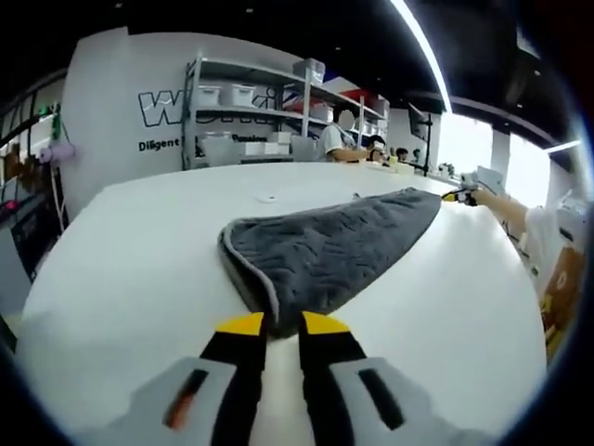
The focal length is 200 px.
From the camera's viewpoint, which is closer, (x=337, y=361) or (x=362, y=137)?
(x=337, y=361)

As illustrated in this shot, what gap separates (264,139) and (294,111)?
2.576 feet

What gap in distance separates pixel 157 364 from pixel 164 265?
0.127 metres

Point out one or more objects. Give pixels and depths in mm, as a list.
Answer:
- white table (139,251): 203 mm
- grey plush towel (325,246): 217 mm

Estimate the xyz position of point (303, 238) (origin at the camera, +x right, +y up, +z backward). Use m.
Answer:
(0.010, -0.015, -0.221)

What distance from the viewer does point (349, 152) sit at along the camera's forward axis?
146.8cm

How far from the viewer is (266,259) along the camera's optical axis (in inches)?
7.11

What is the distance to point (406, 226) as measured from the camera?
309 millimetres

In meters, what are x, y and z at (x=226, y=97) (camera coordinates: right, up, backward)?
(-0.732, 1.389, -1.721)

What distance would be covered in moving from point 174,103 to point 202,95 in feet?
1.928

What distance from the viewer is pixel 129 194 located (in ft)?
1.452

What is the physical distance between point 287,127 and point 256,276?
10.929ft

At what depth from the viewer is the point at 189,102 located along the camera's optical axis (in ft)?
5.737

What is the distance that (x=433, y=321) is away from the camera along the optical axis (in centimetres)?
13.4

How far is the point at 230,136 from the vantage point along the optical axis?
2462 millimetres

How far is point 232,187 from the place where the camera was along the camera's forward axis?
523 millimetres

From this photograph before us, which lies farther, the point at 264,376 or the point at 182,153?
the point at 182,153

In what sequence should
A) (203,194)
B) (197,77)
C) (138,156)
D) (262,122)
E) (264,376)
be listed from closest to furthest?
(264,376)
(203,194)
(197,77)
(138,156)
(262,122)
